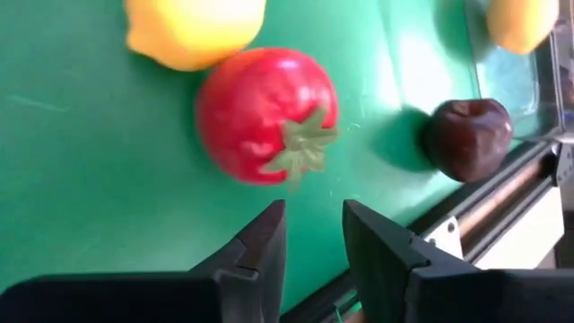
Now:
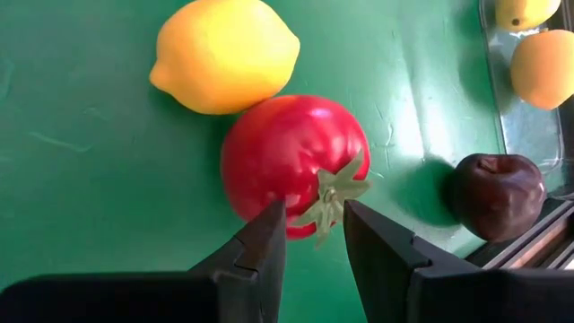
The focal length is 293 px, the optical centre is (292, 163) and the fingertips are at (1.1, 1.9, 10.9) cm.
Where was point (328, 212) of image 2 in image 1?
[298, 160]
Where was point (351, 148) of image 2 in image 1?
[317, 98]
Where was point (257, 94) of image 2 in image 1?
[228, 49]
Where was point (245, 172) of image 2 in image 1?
[219, 126]
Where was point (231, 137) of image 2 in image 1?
[204, 93]
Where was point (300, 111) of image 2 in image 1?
[268, 64]
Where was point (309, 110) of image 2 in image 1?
[277, 63]
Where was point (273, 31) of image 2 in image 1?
out of view
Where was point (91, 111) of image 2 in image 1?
[69, 73]
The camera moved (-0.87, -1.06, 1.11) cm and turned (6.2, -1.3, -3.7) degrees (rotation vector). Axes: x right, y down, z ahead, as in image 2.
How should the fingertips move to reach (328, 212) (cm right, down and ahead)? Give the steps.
In image 1: (298, 160)
Lens distortion: small
With the camera's turn undone = (298, 160) rotated by (-6.2, 1.3, 3.7) degrees = (304, 192)
Shift in x = 304 - 328 = -24 px
Pixels from centre = 304 - 292 = 12 px
Depth = (focal length * move right - pixels from centre * move ahead) / shift = (293 * (-0.87) - 12 * 1.11) / (-24) = (-254.91 - 13.32) / (-24) = -268.23 / (-24) = 11.2 cm
Right of the camera = (x - centre x) * depth / focal length = (328 - 292) * 11.2 / 293 = 1.4 cm
Down from the camera = (y - centre y) * depth / focal length = (212 - 163) * 11.2 / 293 = 1.9 cm
From the fingertips = (right, down, depth) - fingertips = (1.4, 1.9, 11.2) - (1.1, 1.9, 10.9) = (0.3, 0.0, 0.3) cm
Between the fingers? yes
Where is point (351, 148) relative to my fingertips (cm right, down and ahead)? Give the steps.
In image 1: (317, 98)
Lens distortion: small
With the camera's turn undone = (317, 98) rotated by (-6.2, 1.3, 3.7) degrees = (326, 132)
Shift in x = 326 - 351 = -25 px
Pixels from centre = 326 - 292 = 34 px
Depth = (focal length * move right - pixels from centre * move ahead) / shift = (293 * (-0.87) - 34 * 1.11) / (-25) = (-254.91 - 37.74) / (-25) = -292.65 / (-25) = 11.7 cm
Right of the camera = (x - centre x) * depth / focal length = (351 - 292) * 11.7 / 293 = 2.4 cm
Down from the camera = (y - centre y) * depth / focal length = (148 - 163) * 11.7 / 293 = -0.6 cm
From the fingertips = (right, down, depth) - fingertips = (2.4, -0.6, 11.7) - (1.1, 1.9, 10.9) = (1.3, -2.5, 0.8) cm
Between the fingers? no
